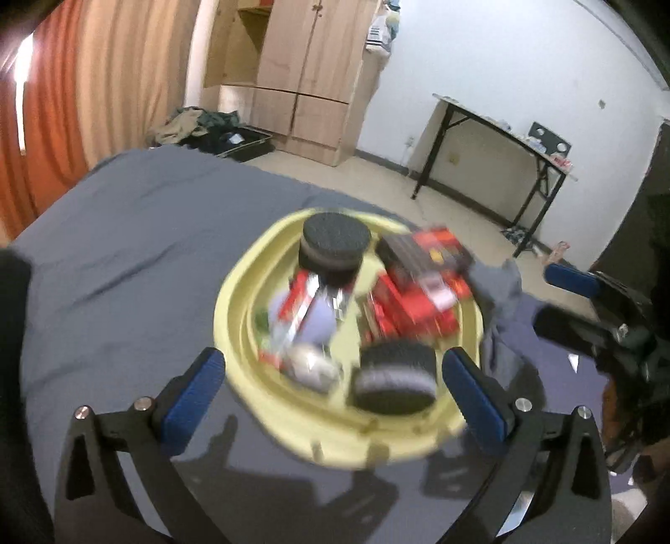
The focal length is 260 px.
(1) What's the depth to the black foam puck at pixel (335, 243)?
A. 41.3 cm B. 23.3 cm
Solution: B.
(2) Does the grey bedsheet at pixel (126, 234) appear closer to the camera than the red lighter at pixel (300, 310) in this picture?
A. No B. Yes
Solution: A.
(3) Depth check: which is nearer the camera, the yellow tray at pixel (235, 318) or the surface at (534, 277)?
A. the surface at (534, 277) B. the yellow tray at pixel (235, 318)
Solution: B.
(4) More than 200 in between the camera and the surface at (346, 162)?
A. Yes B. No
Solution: B.
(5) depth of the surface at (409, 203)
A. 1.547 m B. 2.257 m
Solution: A.
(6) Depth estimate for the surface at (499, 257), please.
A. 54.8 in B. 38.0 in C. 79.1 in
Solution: A.
